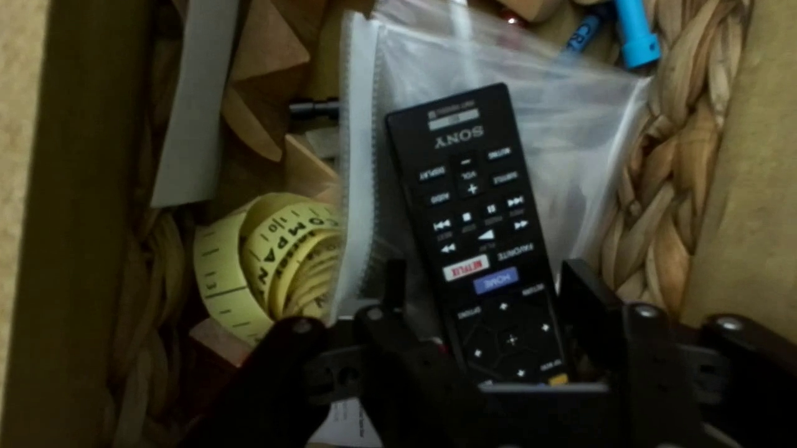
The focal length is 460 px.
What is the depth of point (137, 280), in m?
0.128
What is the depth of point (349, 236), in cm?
14.9
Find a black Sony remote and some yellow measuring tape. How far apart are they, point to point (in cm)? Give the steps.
Black Sony remote: at (455, 139), depth ~ 14.9 cm
Yellow measuring tape: at (266, 251), depth ~ 14.0 cm
Gap across the image ~ 6.9 cm
Depth gap = 14.9 - 14.0 = 0.9 cm
Total distance = sqrt(gap across the image**2 + depth gap**2) = sqrt(6.9**2 + 0.9**2) = 7.0 cm
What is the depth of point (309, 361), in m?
0.106
